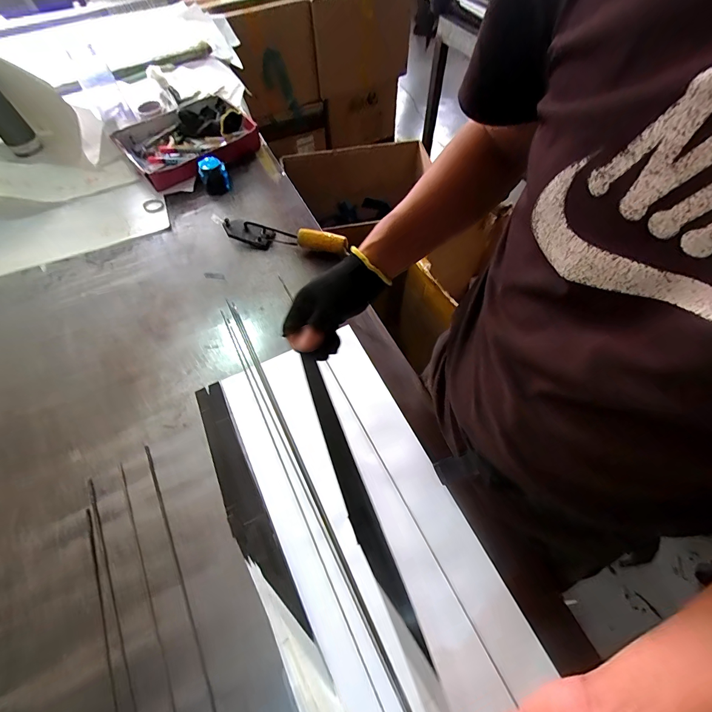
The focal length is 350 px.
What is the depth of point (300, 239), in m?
0.717
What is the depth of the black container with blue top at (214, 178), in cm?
85.2
